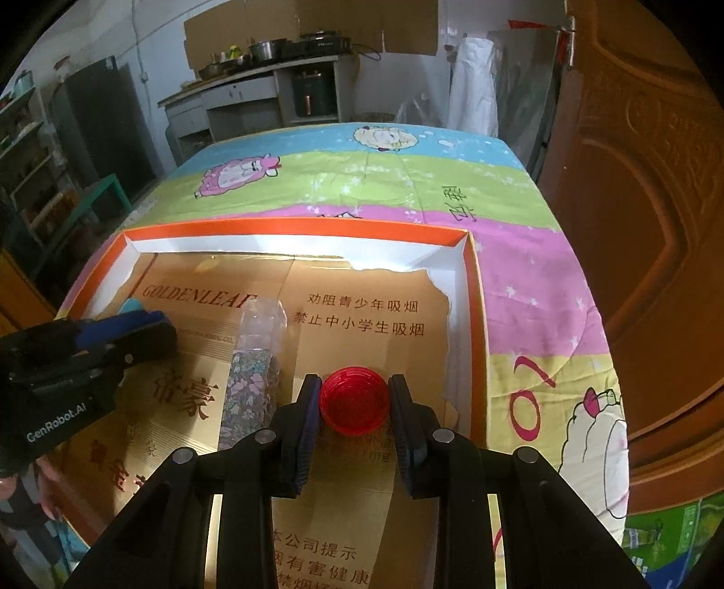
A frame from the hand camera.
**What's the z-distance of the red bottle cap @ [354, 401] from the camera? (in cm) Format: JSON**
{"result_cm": 11.4}

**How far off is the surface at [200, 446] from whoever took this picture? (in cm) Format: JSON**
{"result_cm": 11.1}

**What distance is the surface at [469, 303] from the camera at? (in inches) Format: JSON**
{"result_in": 5.2}

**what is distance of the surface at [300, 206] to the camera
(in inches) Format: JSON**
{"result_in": 8.9}

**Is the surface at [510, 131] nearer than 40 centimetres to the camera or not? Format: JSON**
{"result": false}

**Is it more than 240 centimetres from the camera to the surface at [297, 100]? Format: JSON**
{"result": false}

